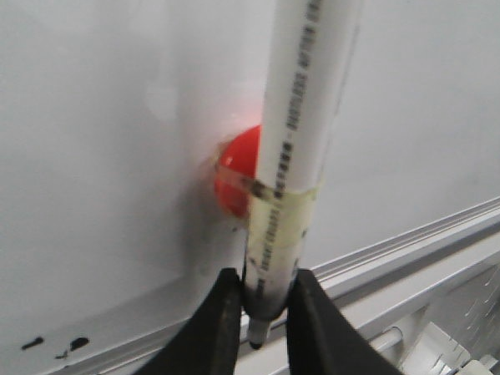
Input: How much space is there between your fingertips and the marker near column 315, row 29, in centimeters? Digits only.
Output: 7.7
